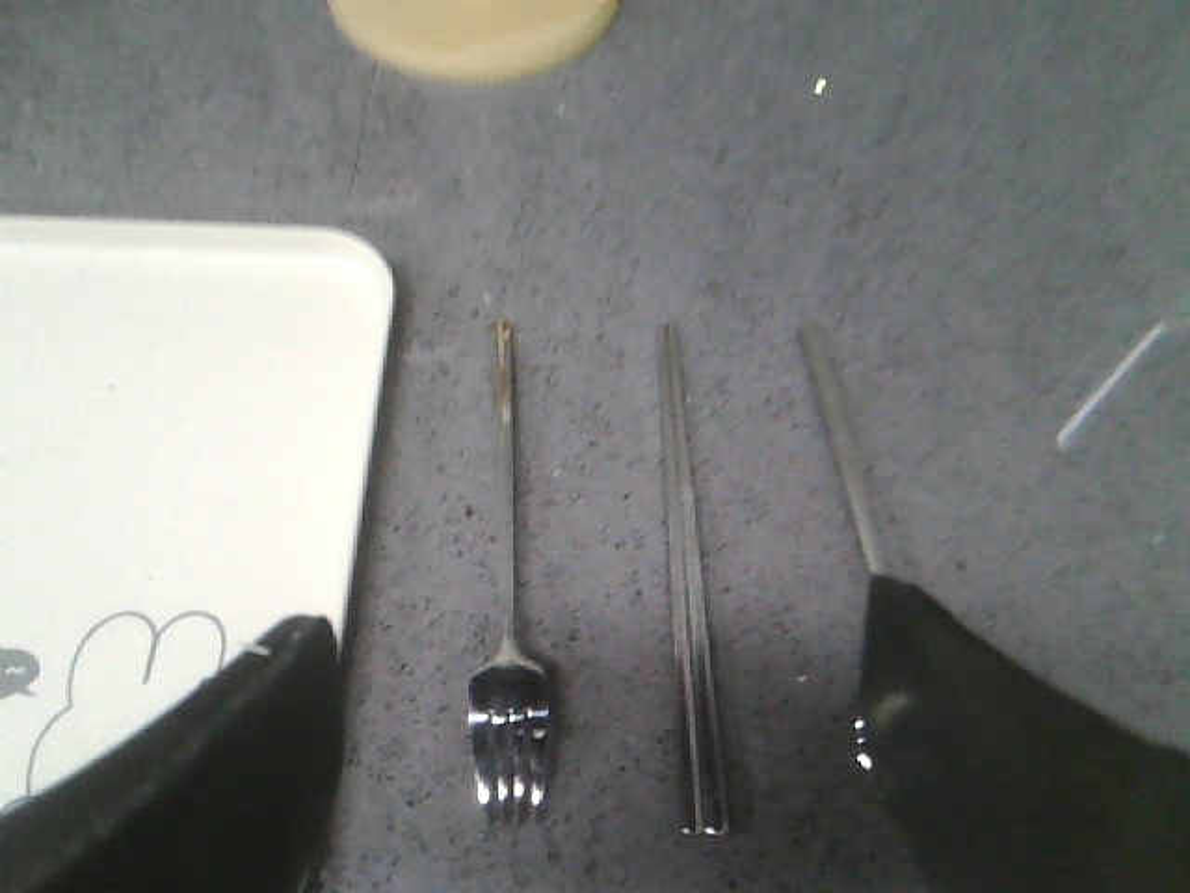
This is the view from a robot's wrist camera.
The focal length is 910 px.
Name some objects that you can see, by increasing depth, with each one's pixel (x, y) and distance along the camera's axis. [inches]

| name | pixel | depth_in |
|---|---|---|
| silver metal chopstick | [705, 812] | 11.0 |
| silver metal fork | [508, 696] | 11.5 |
| white tray | [188, 412] | 13.4 |
| thin white stick | [1068, 432] | 13.7 |
| silver metal chopstick | [828, 389] | 13.8 |

